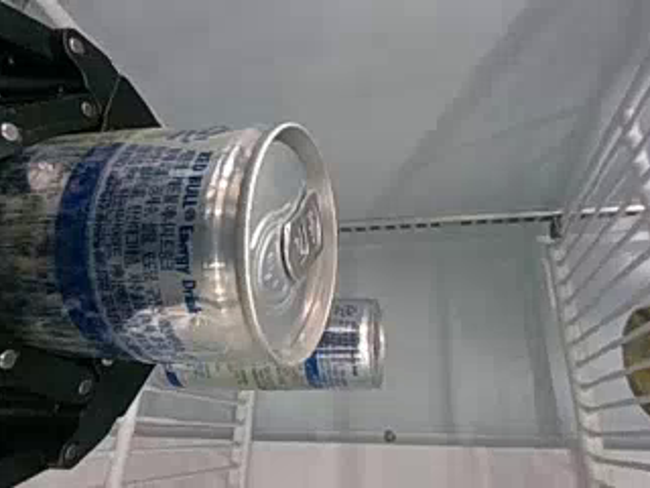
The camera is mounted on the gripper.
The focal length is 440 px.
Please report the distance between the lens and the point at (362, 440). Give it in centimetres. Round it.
I'd say 39 cm.

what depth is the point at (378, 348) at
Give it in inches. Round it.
It's 10 in away.

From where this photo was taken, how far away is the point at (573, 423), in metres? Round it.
I'd estimate 0.35 m.

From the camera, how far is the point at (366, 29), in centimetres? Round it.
Approximately 22 cm.

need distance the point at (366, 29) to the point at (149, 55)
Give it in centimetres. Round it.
They're about 12 cm apart.

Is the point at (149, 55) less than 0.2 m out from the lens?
no

